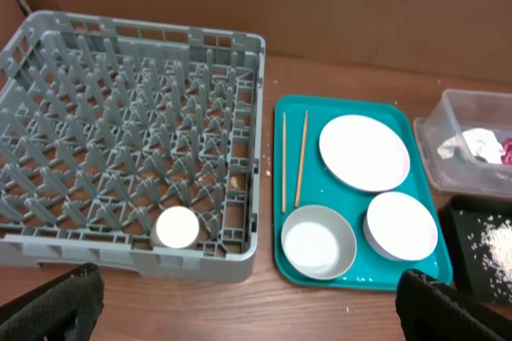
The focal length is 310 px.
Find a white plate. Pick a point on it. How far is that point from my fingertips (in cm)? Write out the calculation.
Where the fingertips would meet: at (247, 280), depth: about 9.5 cm
White plate: at (362, 148), depth: about 64.1 cm
Forward = object depth - fingertip depth = 64.1 - 9.5 = 54.6 cm
Right of the fingertips: about 23.3 cm
Down from the fingertips: about -8.2 cm
Total distance = sqrt(forward^2 + right^2 + down^2) = sqrt(54.6^2 + 23.3^2 + (-8.2)^2) = 59.9 cm
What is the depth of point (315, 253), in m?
0.51
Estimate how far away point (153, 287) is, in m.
0.47
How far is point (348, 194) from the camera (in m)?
0.58
